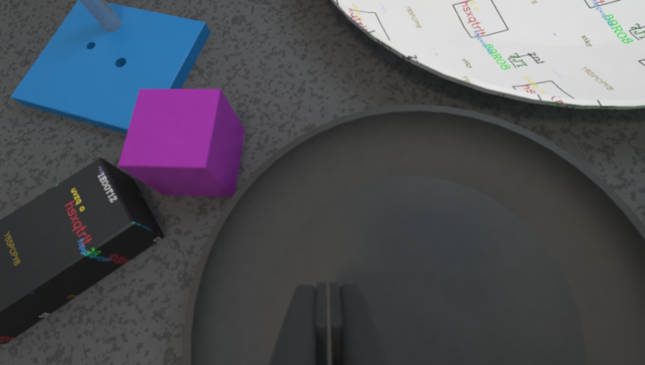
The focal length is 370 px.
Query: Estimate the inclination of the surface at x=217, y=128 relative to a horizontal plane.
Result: 90°
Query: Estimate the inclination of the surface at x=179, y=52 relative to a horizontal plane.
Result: 0°
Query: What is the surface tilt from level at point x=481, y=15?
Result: 0°
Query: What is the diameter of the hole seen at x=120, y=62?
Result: 6 mm
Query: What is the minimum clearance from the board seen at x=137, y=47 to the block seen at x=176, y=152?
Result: 10 mm
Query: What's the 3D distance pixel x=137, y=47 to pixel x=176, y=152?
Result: 96 mm
